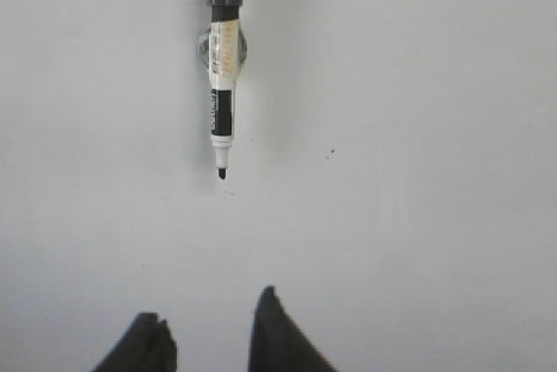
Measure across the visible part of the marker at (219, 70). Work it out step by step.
Real span ≈ 1.8 cm
Edge pixels: (208, 70), (238, 70)
Span in the image = 238 - 208 = 30 px
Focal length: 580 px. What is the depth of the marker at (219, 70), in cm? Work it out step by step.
Distance from the camera = focal length · real span / span in the image = 580 · 1.8 / 30 = 34.8 cm
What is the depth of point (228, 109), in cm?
35.1
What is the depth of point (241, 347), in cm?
45.4
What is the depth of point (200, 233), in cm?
41.2
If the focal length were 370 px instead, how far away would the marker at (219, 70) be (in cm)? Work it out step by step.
Distance from the camera = focal length · real span / span in the image = 370 · 1.8 / 30 = 22.2 cm
